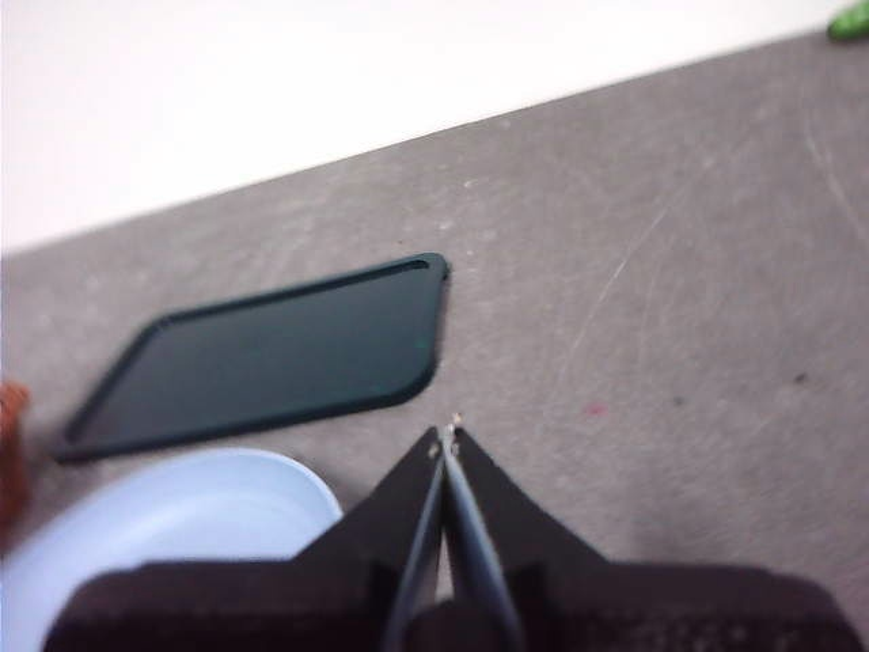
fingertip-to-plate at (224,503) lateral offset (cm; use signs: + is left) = 11
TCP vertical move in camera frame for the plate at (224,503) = down
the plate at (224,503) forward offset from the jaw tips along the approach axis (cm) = 16
